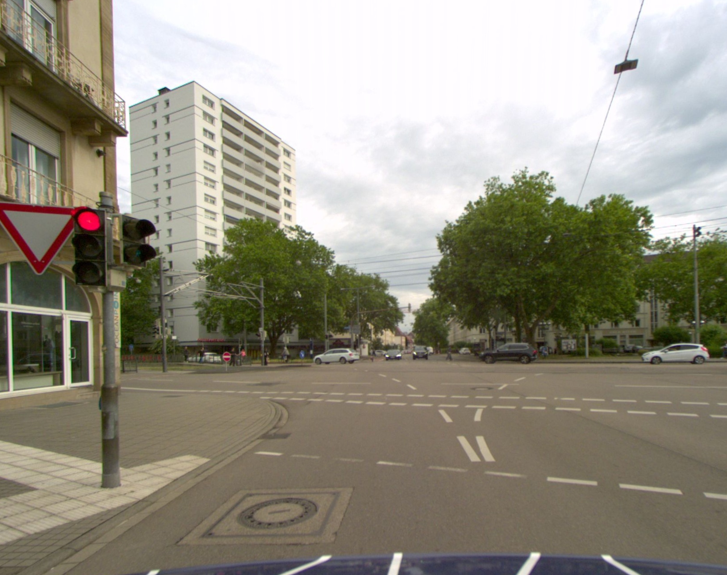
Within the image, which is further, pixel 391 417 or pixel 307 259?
pixel 307 259

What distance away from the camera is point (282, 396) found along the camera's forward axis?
1427 centimetres

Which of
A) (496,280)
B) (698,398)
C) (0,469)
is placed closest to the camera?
(0,469)

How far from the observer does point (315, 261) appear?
65297 millimetres

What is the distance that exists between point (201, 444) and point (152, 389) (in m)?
13.7

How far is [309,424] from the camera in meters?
9.05

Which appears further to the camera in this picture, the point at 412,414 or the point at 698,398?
the point at 698,398

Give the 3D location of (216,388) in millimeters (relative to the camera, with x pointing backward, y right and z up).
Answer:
(-18213, -6435, -4542)

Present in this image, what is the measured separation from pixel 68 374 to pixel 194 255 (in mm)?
62692

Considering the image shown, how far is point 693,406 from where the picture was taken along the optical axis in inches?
355

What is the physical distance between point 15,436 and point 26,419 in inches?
83.4

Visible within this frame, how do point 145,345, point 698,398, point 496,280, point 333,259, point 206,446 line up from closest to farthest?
point 206,446, point 698,398, point 496,280, point 333,259, point 145,345

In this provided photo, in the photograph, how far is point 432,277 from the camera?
44.0 metres

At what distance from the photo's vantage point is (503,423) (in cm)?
804

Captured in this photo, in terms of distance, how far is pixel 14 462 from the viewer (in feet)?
19.8

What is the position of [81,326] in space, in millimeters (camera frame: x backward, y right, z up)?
(-13120, -8485, -1264)

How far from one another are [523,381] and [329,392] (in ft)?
26.2

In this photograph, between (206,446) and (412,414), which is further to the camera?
(412,414)

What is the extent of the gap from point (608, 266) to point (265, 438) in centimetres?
3660

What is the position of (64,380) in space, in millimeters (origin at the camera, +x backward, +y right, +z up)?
(-11866, -8286, -2666)

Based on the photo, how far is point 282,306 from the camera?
2473 inches

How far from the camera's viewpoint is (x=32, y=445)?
706cm

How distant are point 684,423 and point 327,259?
61.5 metres
